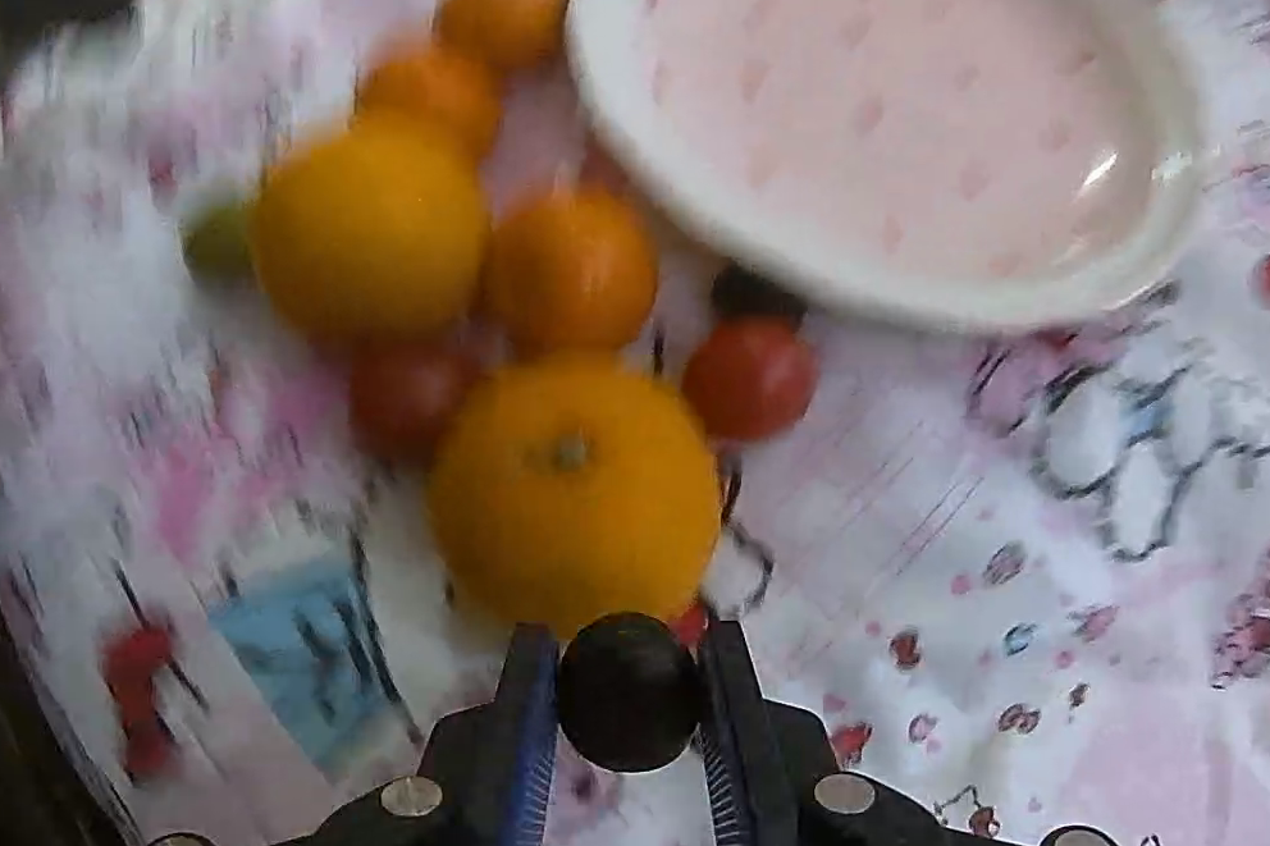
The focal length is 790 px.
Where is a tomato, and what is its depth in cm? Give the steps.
Position in the image: (748, 379)
Endpoints: (708, 338), (793, 423)
Size in the image = √((793 - 708)² + (423 - 338)²) = 120 px
Real size ≈ 2.5 cm
Distance = focal length × real size / size in the image = 790 × 2.5 / 120 = 16.5 cm
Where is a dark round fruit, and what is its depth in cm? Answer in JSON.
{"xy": [627, 673], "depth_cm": 11.1}
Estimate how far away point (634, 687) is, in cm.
11.1
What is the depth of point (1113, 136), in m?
0.19
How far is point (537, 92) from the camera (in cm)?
20.1
